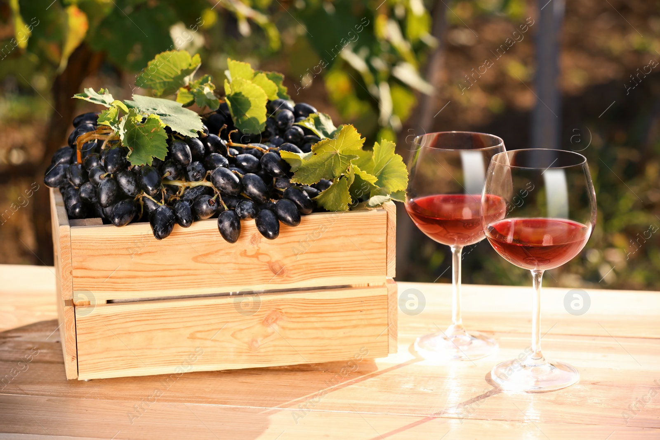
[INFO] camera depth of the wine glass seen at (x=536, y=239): 33.6 inches
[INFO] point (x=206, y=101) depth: 38.4 inches
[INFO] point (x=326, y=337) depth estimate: 37.2 inches
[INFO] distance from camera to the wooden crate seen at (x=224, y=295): 37.0 inches
